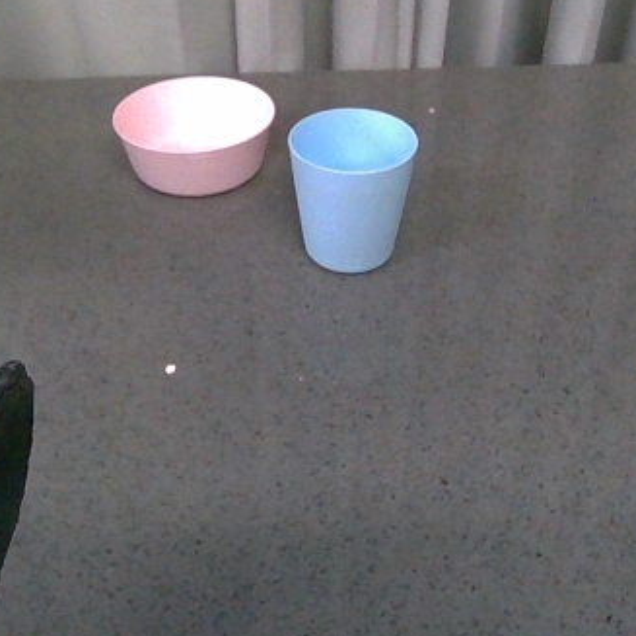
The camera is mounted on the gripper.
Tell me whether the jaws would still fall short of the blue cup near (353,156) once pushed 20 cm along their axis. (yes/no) Yes.
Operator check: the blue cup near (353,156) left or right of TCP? right
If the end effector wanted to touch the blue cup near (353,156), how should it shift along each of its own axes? 3.4 cm right / 15.7 cm down / 38.0 cm forward.
